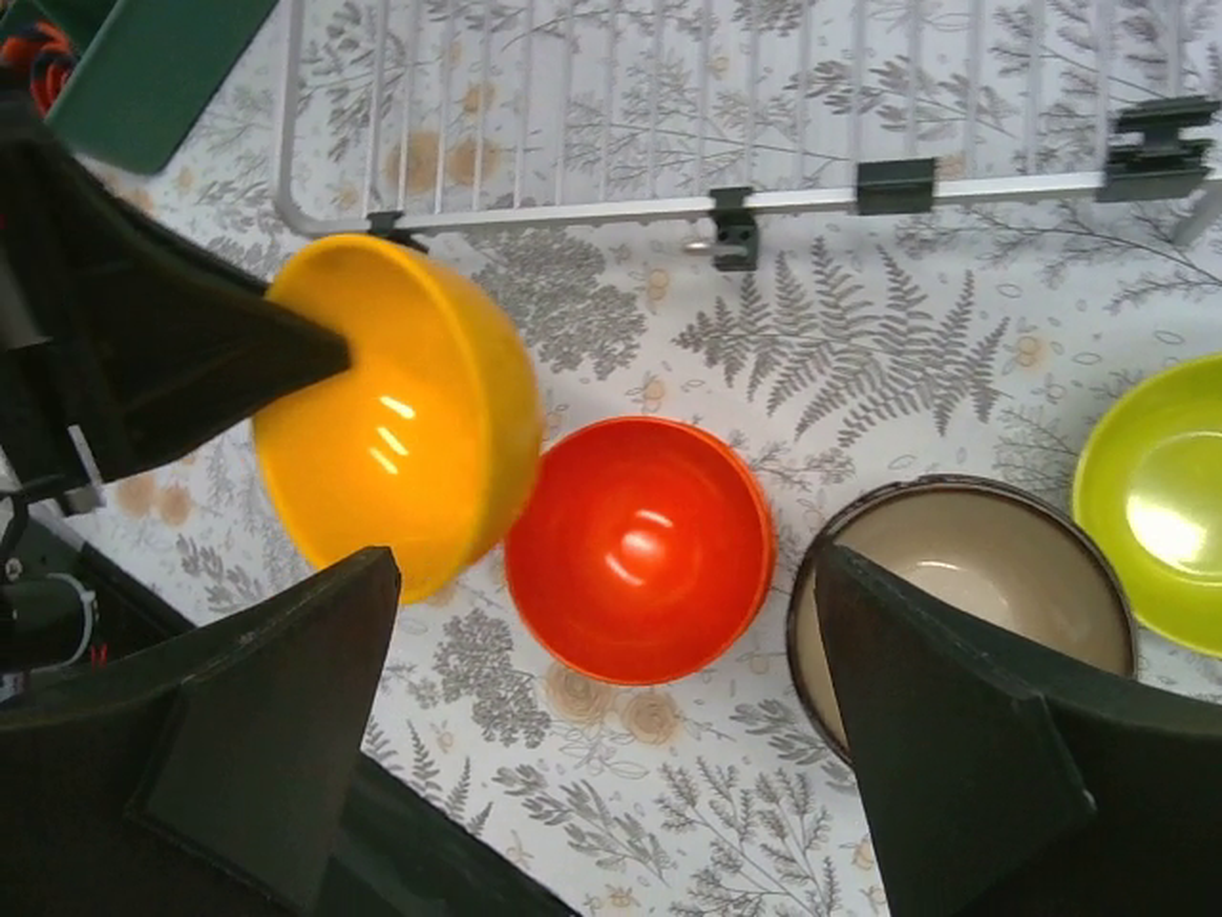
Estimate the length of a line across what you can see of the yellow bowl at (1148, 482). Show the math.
Physical size ≈ 9.2 cm
Edges: (1147, 381), (1147, 625)
Apparent size = 625 − 381 = 244 px
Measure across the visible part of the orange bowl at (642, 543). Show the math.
Physical size ≈ 11.3 cm
Edges: (587, 673), (699, 430)
Apparent size = √((699 − 587)² + (673 − 430)²) = 268 px
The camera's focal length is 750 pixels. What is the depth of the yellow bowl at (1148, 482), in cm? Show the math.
Distance = focal length × physical size ÷ apparent size = 750 × 9.2 ÷ 244 = 28.3 cm
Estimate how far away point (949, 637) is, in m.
0.10
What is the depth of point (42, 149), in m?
0.16
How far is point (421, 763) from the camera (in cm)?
43.5
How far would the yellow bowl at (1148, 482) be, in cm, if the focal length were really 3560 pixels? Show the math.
Distance = focal length × physical size ÷ apparent size = 3560 × 9.2 ÷ 244 = 134.2 cm
